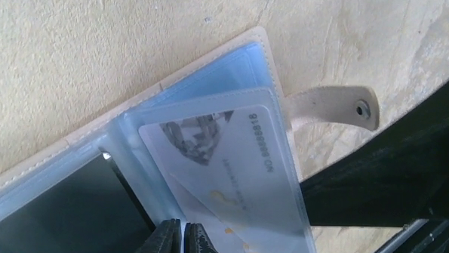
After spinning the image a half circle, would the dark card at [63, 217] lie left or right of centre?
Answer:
right
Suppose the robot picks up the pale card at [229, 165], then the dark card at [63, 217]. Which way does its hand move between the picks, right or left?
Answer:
left
